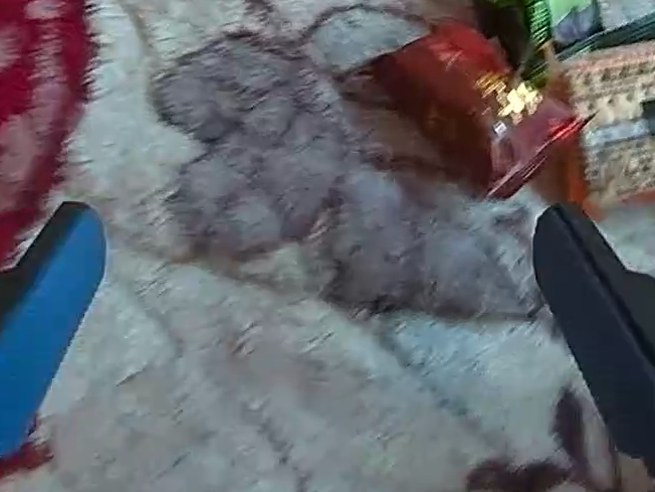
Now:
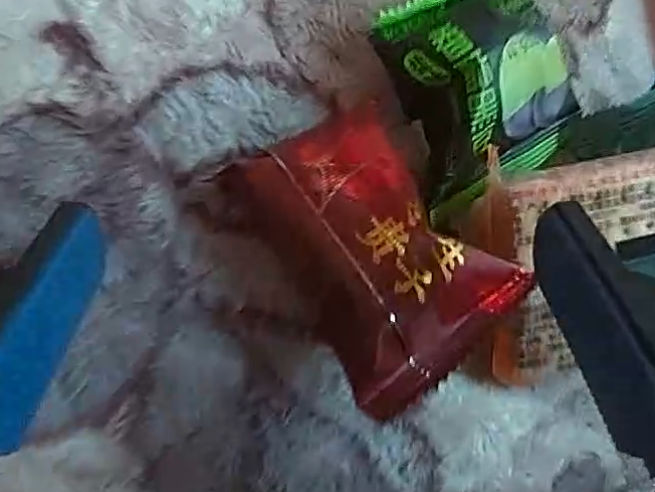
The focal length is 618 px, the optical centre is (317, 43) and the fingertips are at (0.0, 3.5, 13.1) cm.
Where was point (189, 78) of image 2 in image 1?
[338, 13]
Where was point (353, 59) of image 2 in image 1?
[445, 1]
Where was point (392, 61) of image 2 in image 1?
out of view
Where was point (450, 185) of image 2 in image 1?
[523, 69]
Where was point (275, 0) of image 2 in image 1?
out of view
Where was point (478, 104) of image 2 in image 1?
[534, 11]
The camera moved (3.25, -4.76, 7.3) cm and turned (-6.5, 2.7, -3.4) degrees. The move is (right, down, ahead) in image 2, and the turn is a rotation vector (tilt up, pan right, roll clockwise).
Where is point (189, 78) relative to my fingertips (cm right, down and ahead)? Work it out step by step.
Same point in image 1: (338, 13)
Lens distortion: small
With the camera's turn undone = (338, 13) rotated by (6.5, -2.7, 3.4) degrees = (313, -57)
Disparity in y = -57 - 78 = -135 px
Pixels from centre = -57 - 43 = -100 px
Depth = (focal length * move down - pixels from centre * move ahead) / disparity = (618 * (-4.76) - (-100) * 7.3) / (-135) = (-2941.68 - (-730)) / (-135) = -2211.68 / (-135) = 16.4 cm
Right of the camera = (x - centre x) * depth / focal length = (189 - 317) * 16.4 / 618 = -3.4 cm
Down from the camera = (y - centre y) * depth / focal length = (78 - 43) * 16.4 / 618 = 0.9 cm
From the fingertips = (right, down, depth) - fingertips = (-3.4, 0.9, 16.4) - (0.0, 3.5, 13.1) = (-3.4, -2.6, 3.3) cm
Between the fingers? no
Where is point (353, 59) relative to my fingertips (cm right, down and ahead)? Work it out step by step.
Same point in image 1: (445, 1)
Lens distortion: small
With the camera's turn undone = (445, 1) rotated by (6.5, -2.7, 3.4) degrees = (421, -63)
Disparity in y = -63 - 59 = -122 px
Pixels from centre = -63 - 43 = -106 px
Depth = (focal length * move down - pixels from centre * move ahead) / disparity = (618 * (-4.76) - (-106) * 7.3) / (-122) = (-2941.68 - (-773.8)) / (-122) = -2167.88 / (-122) = 17.8 cm
Right of the camera = (x - centre x) * depth / focal length = (353 - 317) * 17.8 / 618 = 1.0 cm
Down from the camera = (y - centre y) * depth / focal length = (59 - 43) * 17.8 / 618 = 0.5 cm
From the fingertips = (right, down, depth) - fingertips = (1.0, 0.5, 17.8) - (0.0, 3.5, 13.1) = (1.0, -3.0, 4.7) cm
Between the fingers? no
